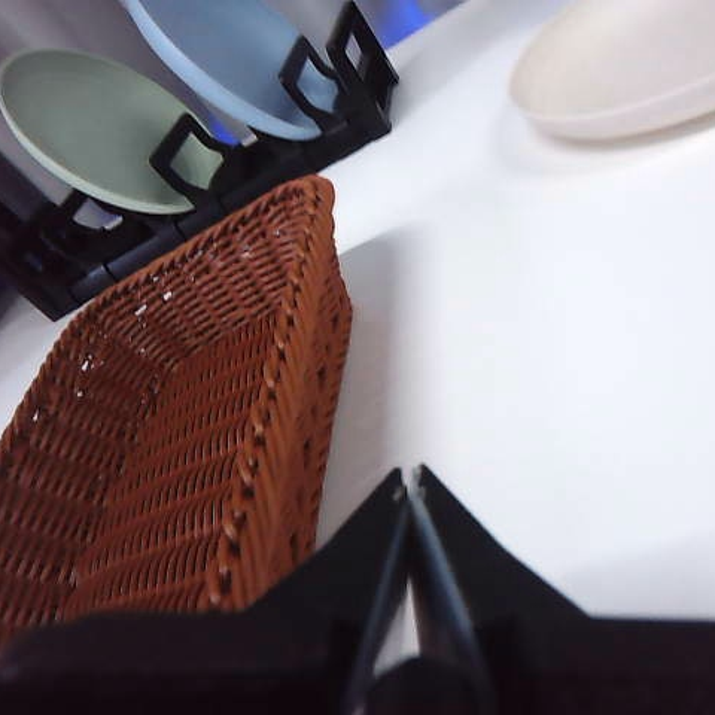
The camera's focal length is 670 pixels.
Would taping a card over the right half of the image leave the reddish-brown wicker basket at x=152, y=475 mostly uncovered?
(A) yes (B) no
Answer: A
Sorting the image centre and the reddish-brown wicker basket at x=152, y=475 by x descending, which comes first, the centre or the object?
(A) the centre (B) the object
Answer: A
